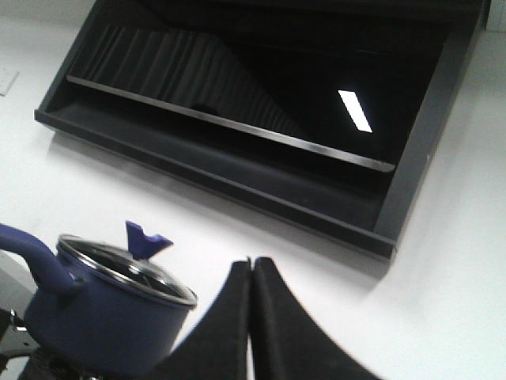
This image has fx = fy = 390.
From which side should air be blown at the long blue handle near (x=53, y=279) to move it toward the photo's middle, left or right?
[A] left
[B] right
A
Suppose you trimmed away the right half of the picture. Would most of the pot near (x=107, y=310) remain?
[A] yes
[B] no
A
Looking at a transparency of this image from its reverse side, is the pot near (x=107, y=310) to the right or left?
[A] right
[B] left
A
